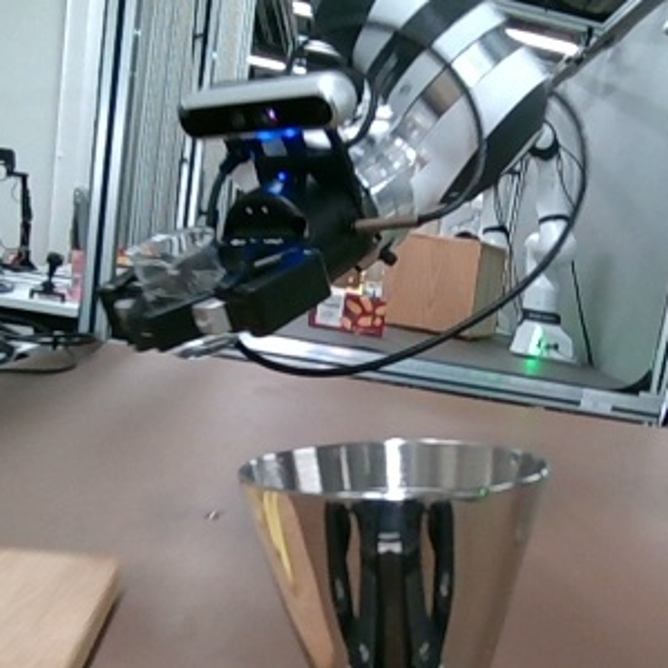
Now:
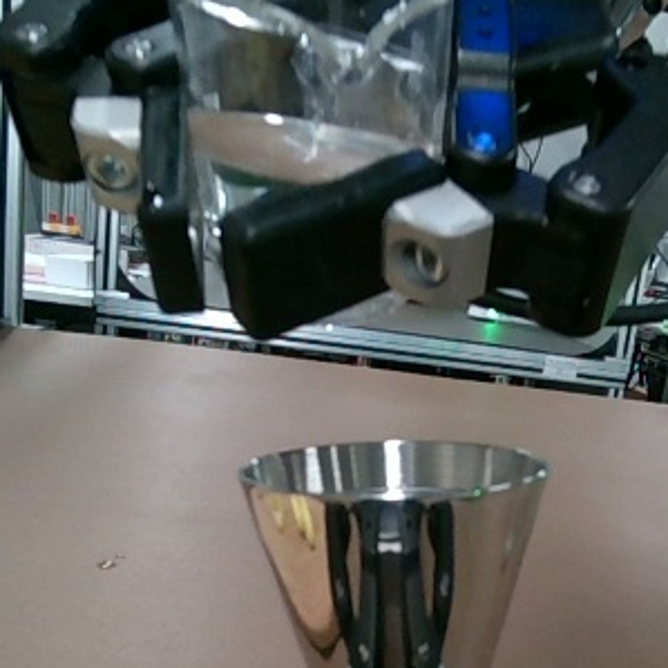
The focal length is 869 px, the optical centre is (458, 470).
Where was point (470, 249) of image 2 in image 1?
moved
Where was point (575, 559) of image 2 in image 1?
[599, 540]
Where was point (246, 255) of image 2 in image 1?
moved
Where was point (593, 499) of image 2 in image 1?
[618, 500]
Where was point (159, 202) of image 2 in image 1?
moved
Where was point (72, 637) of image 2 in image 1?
[194, 560]
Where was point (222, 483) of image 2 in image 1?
hidden
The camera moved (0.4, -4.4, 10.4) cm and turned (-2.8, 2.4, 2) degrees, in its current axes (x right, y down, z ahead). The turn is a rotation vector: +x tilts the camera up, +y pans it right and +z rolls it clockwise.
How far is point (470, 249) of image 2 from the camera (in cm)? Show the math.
Same point in image 1: it moved, so can't triangulate
Depth by eye ≈ 17.7 cm
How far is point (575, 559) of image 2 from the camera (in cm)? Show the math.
Same point in image 1: (599, 540)
Lens distortion: small
With the camera's turn undone = (599, 540) rotated by (2.8, -2.4, -2) degrees = (563, 493)
Disparity in y = 493 − 559 = -66 px
Pixels from centre = 493 − 470 = 23 px
Depth = (focal length × move down − pixels from centre × move ahead) / disparity = (869 × (-4.4) − 23 × 10.4) / (-66) = (-3823.6 − 239.2) / (-66) = -4062.8 / (-66) = 61.6 cm
